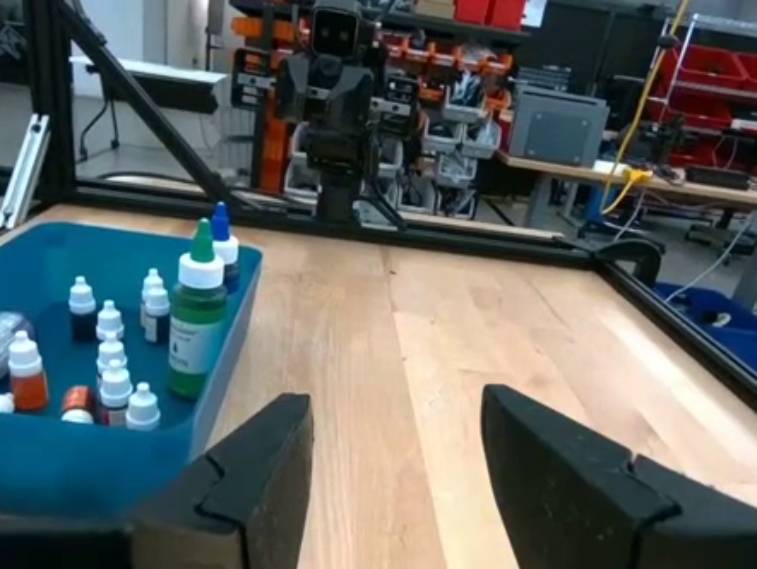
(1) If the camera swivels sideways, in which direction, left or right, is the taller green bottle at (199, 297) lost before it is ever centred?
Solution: Right.
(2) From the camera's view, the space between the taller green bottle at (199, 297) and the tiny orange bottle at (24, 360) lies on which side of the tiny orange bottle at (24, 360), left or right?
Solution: Right.
